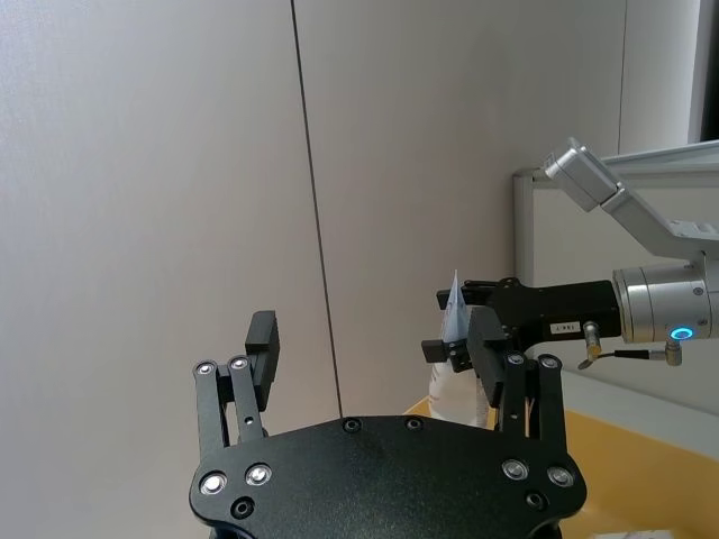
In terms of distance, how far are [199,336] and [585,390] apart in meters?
0.665

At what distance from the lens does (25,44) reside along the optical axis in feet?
1.049

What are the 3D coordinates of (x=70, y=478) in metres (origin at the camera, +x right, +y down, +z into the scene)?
(-0.250, 0.180, 0.378)

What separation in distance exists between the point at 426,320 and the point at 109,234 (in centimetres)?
47.5

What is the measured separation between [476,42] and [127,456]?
723 mm

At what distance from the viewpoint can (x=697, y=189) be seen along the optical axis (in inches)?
23.90

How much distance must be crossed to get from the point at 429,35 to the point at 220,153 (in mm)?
365

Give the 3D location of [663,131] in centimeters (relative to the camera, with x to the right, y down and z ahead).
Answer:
(97.5, -44.4, 140.0)

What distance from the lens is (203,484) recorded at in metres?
0.108

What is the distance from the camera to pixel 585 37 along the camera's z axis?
937 mm

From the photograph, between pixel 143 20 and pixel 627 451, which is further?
pixel 627 451

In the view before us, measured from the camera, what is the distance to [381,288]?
0.625 meters

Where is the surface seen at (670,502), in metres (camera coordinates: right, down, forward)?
(0.310, 0.231, 0.436)

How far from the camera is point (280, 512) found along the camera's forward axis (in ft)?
0.330

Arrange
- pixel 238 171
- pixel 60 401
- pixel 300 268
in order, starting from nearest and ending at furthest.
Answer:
1. pixel 60 401
2. pixel 238 171
3. pixel 300 268

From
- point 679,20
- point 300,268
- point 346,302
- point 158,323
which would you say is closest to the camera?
point 158,323

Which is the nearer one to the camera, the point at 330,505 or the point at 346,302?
the point at 330,505

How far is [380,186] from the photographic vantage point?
0.592 m

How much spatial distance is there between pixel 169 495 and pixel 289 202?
1.087 feet

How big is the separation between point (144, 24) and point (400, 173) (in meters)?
0.350

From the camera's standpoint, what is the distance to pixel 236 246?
460mm

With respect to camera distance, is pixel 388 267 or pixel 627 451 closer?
pixel 627 451

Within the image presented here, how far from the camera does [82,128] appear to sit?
0.351 m
